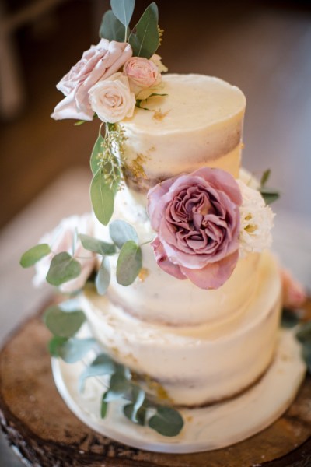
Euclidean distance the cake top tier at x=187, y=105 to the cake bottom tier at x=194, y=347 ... 26.0 cm
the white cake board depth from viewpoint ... 103.0 cm
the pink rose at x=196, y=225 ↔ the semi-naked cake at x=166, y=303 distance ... 14.0 cm
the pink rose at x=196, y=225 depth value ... 86.5 cm
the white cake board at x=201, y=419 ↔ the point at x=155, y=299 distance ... 16.1 cm
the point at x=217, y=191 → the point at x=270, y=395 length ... 31.5 cm
